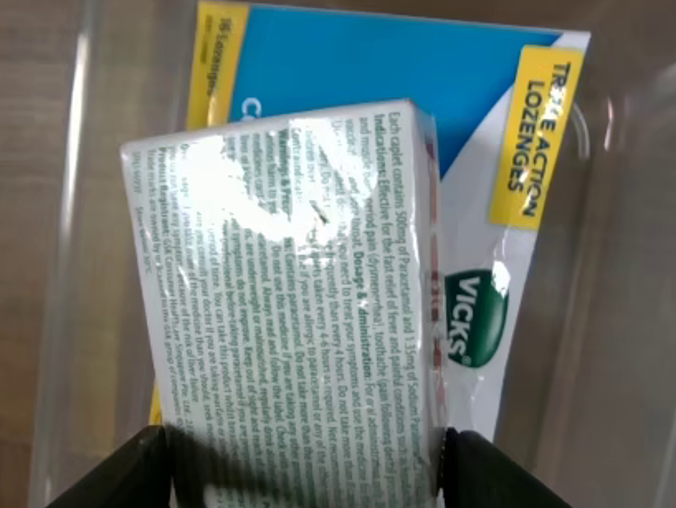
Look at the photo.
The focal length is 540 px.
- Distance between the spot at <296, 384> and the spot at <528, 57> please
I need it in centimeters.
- About 7.5 cm
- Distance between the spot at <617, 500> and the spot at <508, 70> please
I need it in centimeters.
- About 15.8 cm
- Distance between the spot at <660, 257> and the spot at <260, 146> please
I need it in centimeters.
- About 15.2 cm
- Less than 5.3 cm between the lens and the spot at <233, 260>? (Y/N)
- N
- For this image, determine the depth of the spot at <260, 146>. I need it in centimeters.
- About 8.4 cm
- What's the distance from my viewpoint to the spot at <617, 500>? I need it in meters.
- About 0.185 m
